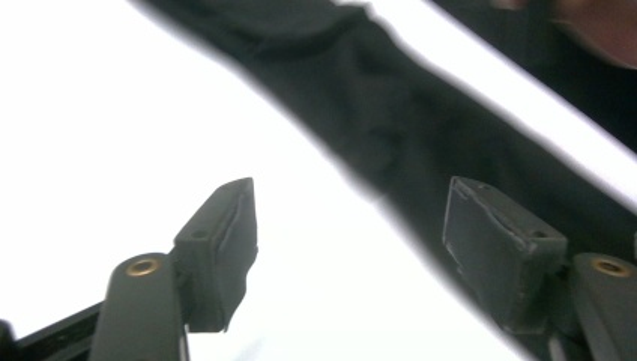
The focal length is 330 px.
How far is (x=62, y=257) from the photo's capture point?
0.457 ft

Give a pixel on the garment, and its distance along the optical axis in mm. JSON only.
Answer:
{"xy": [391, 128], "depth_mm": 256}

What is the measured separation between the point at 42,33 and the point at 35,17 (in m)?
0.016

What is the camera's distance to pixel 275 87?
0.243m

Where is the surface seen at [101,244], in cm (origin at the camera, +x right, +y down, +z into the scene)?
(-9.9, 2.9, 14.7)

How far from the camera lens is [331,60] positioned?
0.918 feet

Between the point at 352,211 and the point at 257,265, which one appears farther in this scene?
the point at 352,211

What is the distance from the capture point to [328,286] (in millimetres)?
171

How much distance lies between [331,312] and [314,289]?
0.014m

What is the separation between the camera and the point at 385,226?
204mm

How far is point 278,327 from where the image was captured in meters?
0.152

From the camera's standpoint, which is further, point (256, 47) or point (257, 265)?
point (256, 47)

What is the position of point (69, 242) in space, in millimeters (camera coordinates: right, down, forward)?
(-110, 28, 143)

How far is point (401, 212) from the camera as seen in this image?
21.4 cm

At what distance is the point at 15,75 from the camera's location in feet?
0.590

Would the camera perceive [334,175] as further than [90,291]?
Yes

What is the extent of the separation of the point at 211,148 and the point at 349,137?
0.097 meters

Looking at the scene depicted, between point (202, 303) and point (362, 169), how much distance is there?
0.168 meters
